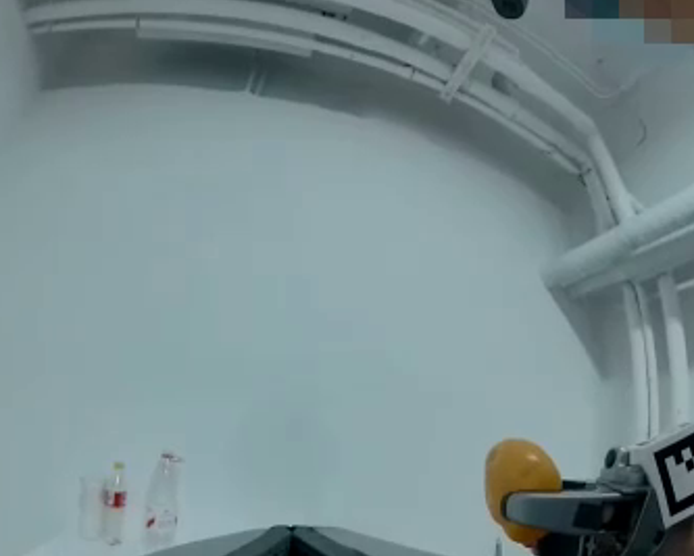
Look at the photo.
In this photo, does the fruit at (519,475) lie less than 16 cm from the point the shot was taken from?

nope

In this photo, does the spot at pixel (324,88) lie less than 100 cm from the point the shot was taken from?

nope

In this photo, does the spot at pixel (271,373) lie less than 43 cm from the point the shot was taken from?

nope

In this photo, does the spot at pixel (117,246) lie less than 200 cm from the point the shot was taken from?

yep

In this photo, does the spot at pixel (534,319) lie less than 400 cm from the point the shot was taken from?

yep

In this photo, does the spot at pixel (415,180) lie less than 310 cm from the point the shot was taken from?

yep

